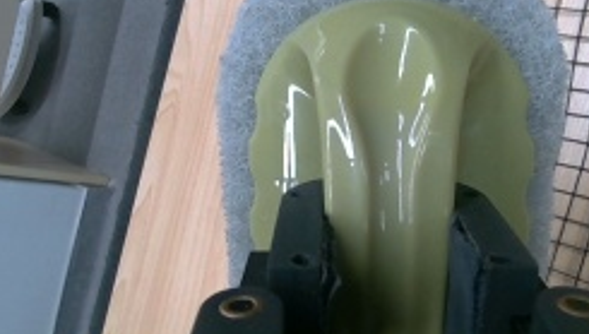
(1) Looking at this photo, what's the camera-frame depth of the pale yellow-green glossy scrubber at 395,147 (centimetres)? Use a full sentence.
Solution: The camera is separated from the pale yellow-green glossy scrubber at 395,147 by 8.8 centimetres.
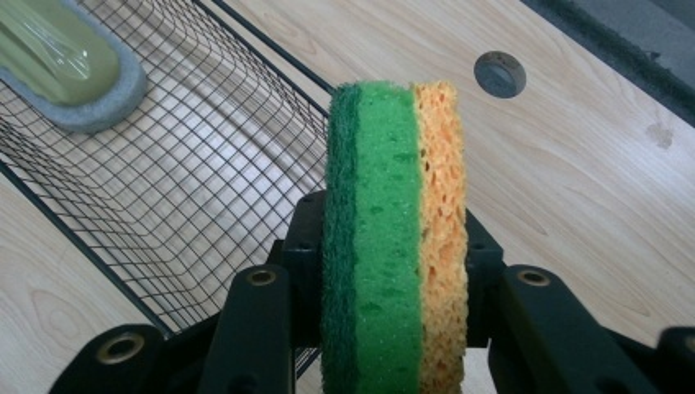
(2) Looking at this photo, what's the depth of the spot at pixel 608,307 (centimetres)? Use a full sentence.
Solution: The camera is separated from the spot at pixel 608,307 by 27.4 centimetres.
